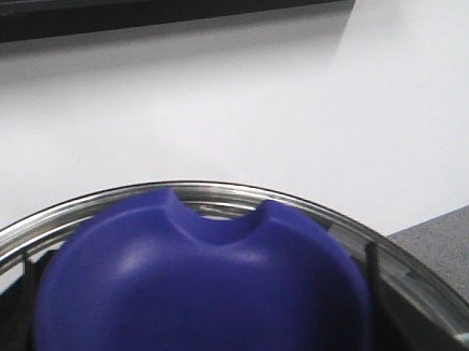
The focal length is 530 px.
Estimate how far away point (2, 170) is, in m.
0.39
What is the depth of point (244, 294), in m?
0.09
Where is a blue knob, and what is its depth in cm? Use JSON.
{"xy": [176, 314], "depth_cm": 9.0}
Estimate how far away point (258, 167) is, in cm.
50.7
